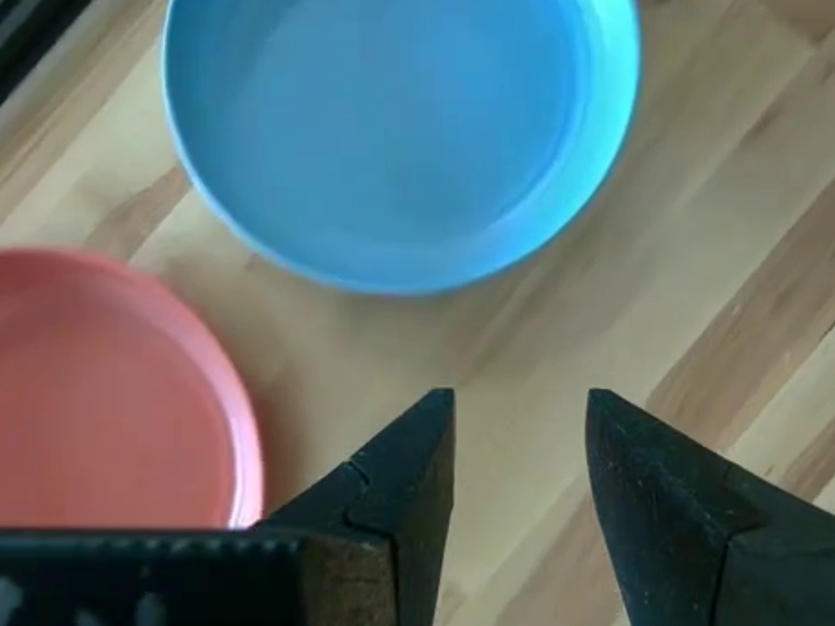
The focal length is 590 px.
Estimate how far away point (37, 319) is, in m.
0.263
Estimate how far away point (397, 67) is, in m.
0.270
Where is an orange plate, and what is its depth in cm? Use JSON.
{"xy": [75, 417], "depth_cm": 26.8}
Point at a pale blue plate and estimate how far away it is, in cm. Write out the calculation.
Location: (401, 113)
Opposite edges: (176, 139), (622, 139)
Size in pixels = 622 - 176 = 446 px
Real size ≈ 18.5 cm
Distance = focal length × real size / size in pixels = 590 × 18.5 / 446 = 24.5 cm
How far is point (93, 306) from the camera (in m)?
0.263
